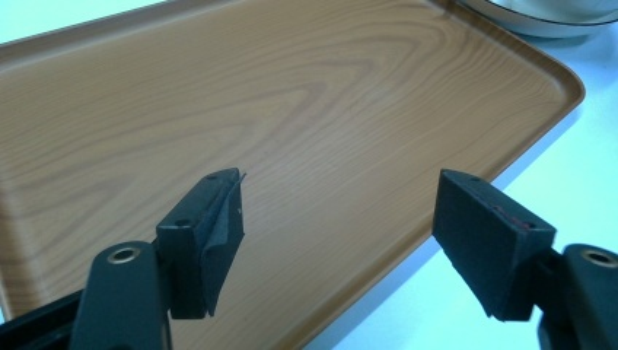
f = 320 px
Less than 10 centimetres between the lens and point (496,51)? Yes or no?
no
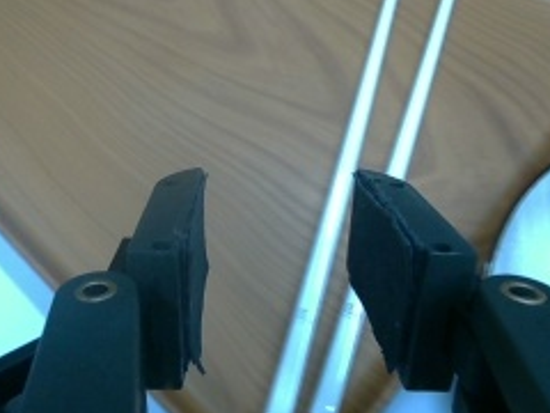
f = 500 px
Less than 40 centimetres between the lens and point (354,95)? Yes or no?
yes
